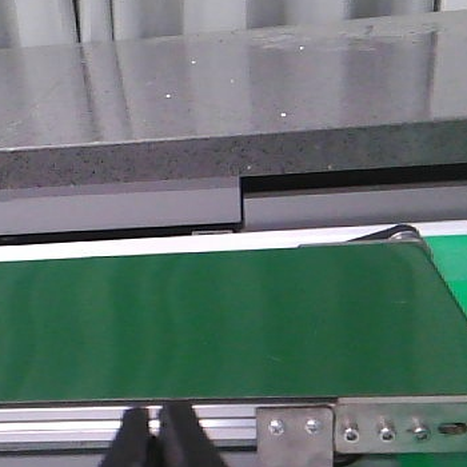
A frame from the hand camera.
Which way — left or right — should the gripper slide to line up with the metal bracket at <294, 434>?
right
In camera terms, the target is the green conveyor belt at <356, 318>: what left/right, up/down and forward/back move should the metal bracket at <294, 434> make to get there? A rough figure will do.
right by 4 cm, then up by 5 cm, then forward by 5 cm
